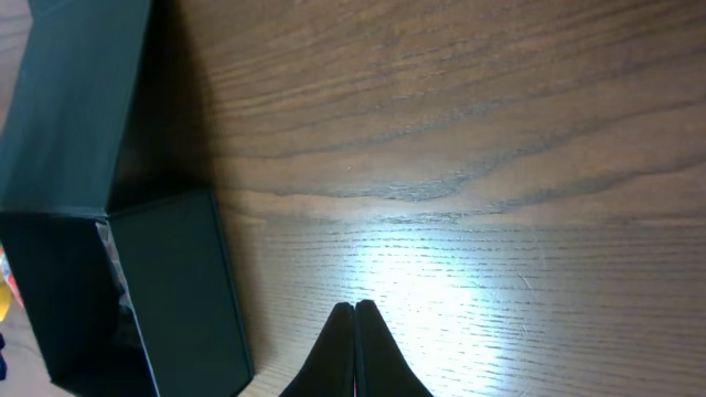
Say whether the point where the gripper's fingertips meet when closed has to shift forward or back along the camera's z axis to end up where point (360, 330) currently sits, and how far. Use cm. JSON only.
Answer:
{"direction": "back", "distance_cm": 1.9}

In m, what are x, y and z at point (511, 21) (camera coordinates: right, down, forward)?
(0.072, -0.078, 0.157)

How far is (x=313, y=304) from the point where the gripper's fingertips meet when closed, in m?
0.174

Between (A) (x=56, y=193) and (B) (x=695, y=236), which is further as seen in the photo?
(A) (x=56, y=193)

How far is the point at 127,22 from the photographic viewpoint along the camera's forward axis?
0.810ft

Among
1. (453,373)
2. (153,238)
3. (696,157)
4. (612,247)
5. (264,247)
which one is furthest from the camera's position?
(264,247)

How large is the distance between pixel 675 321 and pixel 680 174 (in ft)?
0.217

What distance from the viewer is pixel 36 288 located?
0.336m

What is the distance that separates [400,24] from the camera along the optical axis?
18.1 cm

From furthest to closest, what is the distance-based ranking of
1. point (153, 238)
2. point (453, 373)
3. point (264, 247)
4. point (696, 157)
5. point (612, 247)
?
point (264, 247)
point (153, 238)
point (453, 373)
point (612, 247)
point (696, 157)

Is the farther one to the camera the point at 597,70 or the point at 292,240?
the point at 292,240

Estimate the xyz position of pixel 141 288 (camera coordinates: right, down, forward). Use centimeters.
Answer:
(-13.6, 6.0, 23.3)

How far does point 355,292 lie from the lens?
240 mm

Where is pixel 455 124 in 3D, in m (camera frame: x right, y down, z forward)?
(0.053, -0.037, 0.181)

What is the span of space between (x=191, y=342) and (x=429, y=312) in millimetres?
177

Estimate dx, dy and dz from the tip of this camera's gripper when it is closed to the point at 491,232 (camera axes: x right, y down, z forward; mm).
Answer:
(74, -16, 91)

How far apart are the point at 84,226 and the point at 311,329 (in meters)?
0.273

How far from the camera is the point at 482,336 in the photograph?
0.203 m

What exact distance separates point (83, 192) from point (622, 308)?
31.0 centimetres

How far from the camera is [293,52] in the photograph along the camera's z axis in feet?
0.704

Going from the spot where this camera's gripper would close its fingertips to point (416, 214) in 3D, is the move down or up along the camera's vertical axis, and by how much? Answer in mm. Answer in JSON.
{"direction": "up", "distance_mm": 25}

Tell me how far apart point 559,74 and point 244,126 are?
0.190 metres

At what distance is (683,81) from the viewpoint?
0.136m

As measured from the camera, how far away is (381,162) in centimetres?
20.6

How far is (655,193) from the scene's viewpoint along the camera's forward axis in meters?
0.148

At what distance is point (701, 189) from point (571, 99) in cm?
6.0

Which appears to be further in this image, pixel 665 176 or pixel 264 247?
pixel 264 247
